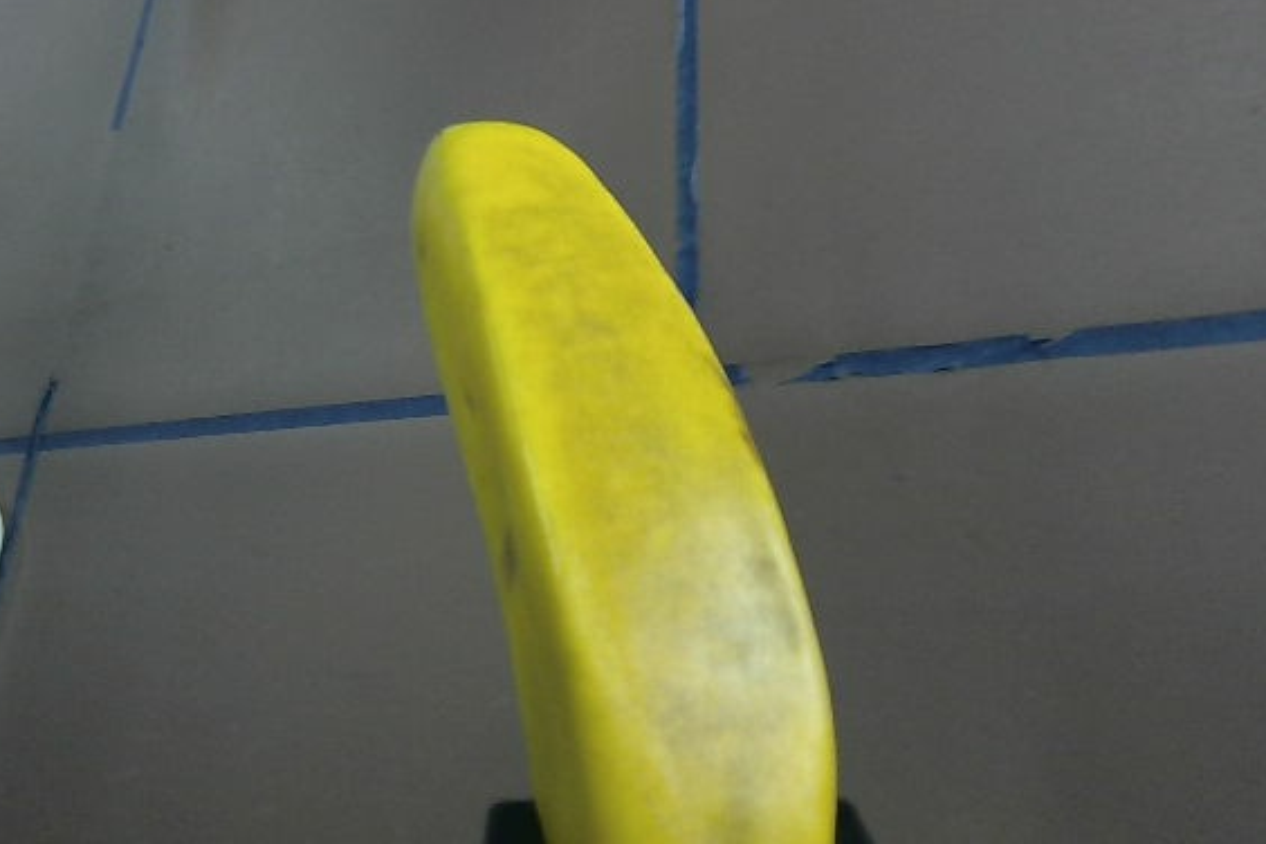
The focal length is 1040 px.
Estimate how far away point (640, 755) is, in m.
0.11
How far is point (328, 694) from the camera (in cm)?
43.5
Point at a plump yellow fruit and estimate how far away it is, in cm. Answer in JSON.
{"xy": [672, 685], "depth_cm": 11.4}
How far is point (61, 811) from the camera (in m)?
0.48
